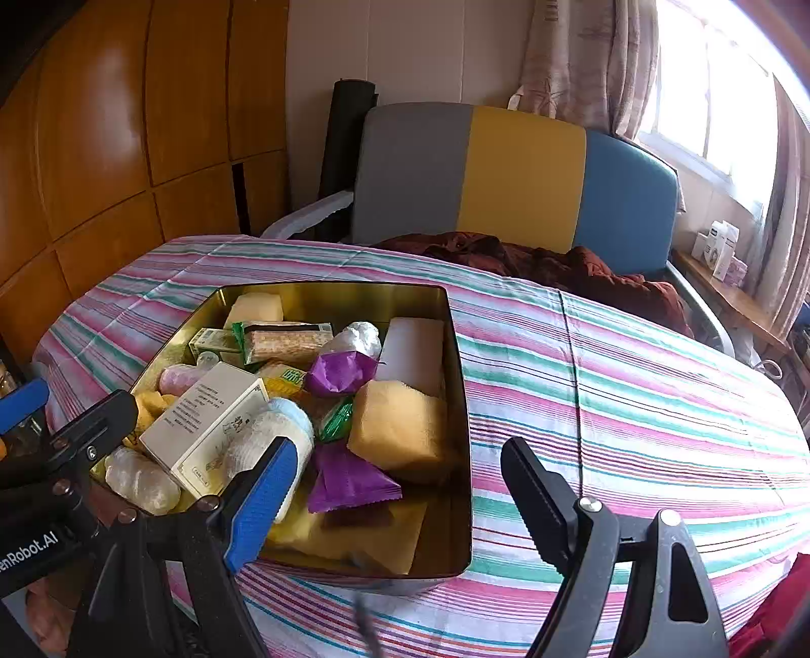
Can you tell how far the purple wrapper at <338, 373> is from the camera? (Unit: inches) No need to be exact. 9 inches
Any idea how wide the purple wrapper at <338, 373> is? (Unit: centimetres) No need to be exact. 3 centimetres
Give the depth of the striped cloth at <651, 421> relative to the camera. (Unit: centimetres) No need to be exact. 26 centimetres
